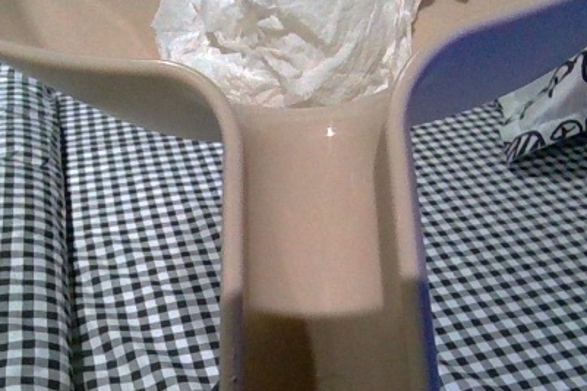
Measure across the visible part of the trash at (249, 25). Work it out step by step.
Real size ≈ 7.6 cm
Edge pixels: (155, 38), (421, 2)
Size in pixels = √((421 − 155)² + (38 − 2)²) = 268 px
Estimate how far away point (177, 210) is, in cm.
76.0
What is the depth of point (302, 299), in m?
0.097
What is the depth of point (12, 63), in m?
0.109
